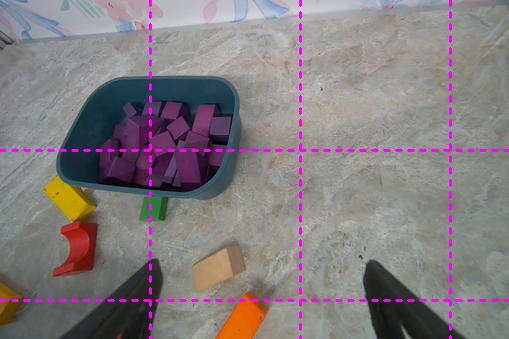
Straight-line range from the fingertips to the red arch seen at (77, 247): 13 in.
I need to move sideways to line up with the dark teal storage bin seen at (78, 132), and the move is 11 in to the left.
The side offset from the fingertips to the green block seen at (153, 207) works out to 6 in to the left.
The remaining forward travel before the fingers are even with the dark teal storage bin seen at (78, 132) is 9 in.
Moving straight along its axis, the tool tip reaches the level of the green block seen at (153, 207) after 7 in.
